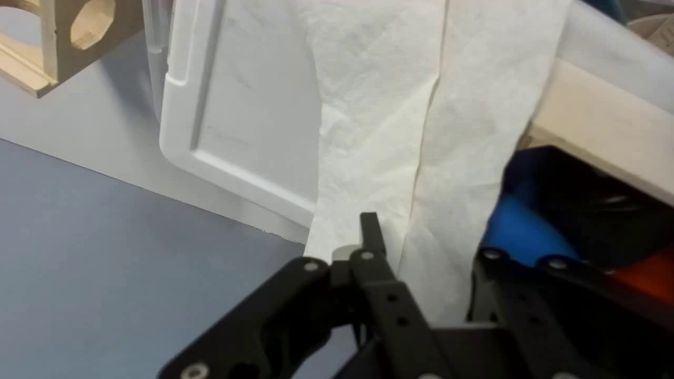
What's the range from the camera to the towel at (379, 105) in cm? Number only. 16.5
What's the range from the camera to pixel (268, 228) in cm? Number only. 52.8
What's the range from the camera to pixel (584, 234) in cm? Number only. 16.2
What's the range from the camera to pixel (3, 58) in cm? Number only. 24.1
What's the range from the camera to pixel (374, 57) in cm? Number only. 16.0
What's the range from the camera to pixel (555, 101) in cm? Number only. 14.2
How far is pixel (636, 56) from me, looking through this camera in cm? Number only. 16.1
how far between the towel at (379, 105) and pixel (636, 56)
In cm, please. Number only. 10.8
